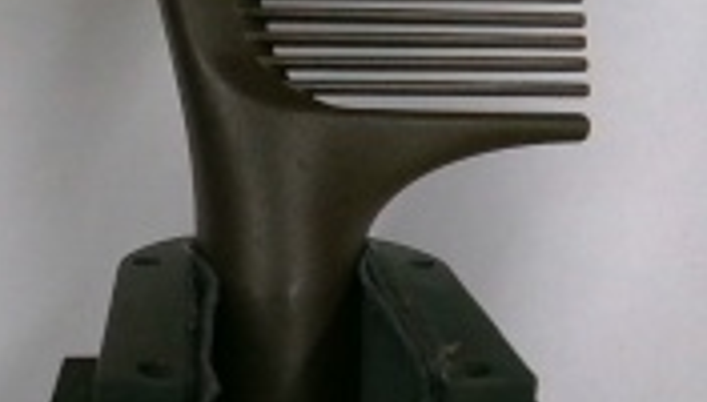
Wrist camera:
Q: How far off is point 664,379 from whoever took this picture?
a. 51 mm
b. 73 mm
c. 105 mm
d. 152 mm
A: d
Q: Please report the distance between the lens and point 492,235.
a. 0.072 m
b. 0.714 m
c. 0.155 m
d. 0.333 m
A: c
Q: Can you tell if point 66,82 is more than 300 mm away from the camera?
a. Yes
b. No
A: b
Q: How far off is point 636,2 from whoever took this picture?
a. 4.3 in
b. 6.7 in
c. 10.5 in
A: b
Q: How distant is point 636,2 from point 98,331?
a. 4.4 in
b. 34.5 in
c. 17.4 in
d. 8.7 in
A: a
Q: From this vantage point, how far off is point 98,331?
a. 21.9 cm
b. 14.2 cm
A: b
